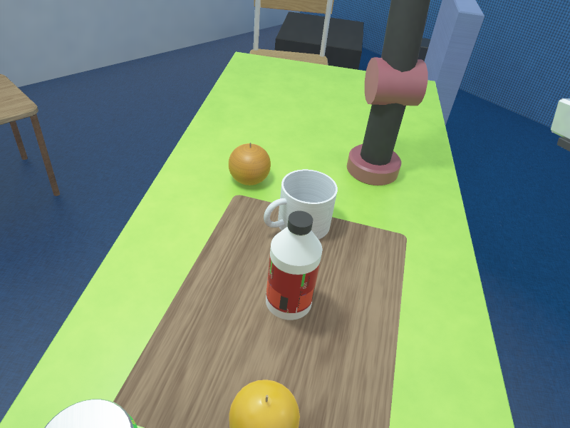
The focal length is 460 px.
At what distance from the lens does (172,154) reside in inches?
35.64

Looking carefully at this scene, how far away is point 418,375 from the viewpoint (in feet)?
1.916

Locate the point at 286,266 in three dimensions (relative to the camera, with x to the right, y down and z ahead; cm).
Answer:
(0.2, 6.4, 56.4)

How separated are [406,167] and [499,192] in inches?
73.56

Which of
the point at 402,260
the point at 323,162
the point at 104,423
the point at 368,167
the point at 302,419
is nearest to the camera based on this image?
the point at 104,423

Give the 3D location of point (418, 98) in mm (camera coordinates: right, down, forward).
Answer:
(228, -196, 783)

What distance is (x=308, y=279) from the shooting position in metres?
0.584

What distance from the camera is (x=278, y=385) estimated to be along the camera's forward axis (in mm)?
490

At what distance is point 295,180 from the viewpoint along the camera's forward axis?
2.533 ft

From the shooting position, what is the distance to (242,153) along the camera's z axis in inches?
31.81

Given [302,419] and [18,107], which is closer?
[302,419]

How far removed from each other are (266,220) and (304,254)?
6.83 inches

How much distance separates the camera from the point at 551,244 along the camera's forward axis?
2261mm

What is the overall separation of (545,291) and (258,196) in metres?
1.722

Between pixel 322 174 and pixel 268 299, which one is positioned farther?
pixel 322 174

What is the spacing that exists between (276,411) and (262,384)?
3.3 cm

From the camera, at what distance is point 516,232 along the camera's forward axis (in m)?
2.304
